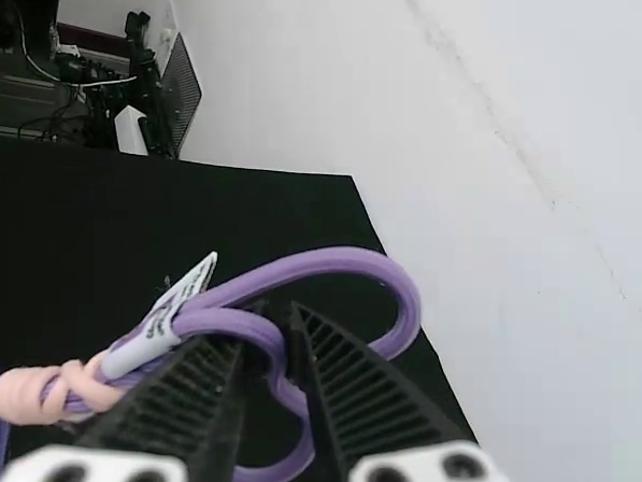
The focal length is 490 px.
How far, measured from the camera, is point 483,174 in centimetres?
55.0

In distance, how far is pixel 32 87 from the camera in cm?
152.7

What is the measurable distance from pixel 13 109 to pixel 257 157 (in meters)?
0.963

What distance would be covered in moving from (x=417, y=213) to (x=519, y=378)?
0.227 metres

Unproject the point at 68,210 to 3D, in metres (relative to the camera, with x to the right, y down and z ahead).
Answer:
(-0.243, -0.030, 0.464)

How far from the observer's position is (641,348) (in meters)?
0.420

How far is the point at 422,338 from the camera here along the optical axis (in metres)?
0.595

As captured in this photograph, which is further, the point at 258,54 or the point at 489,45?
the point at 258,54

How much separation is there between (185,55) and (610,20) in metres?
1.147

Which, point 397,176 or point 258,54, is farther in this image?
point 258,54

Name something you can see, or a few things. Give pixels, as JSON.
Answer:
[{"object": "white tag", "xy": [177, 287]}]

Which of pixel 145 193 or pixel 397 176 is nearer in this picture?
pixel 145 193

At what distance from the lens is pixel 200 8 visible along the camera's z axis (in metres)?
1.264

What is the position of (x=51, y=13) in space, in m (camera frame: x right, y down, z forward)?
(-0.901, -0.760, 1.593)

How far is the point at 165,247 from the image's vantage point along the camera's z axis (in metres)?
0.491

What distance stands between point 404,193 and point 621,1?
30.6 cm

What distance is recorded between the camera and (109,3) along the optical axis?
5.211ft

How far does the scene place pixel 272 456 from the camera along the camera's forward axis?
418mm
